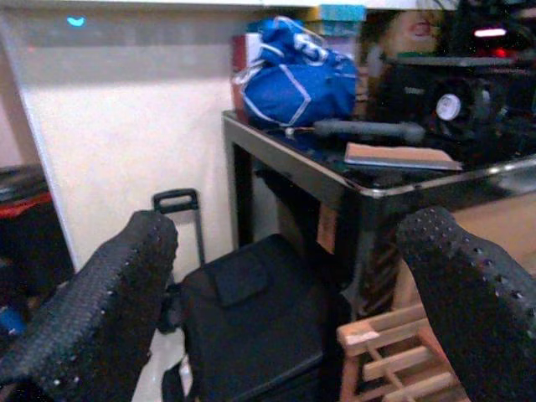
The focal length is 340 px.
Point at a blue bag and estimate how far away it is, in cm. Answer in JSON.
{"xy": [294, 79], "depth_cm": 73.1}
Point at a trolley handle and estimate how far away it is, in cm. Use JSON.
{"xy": [177, 205], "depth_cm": 100.6}
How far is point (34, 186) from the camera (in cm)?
111.1
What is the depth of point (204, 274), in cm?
93.2
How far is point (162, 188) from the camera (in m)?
1.031
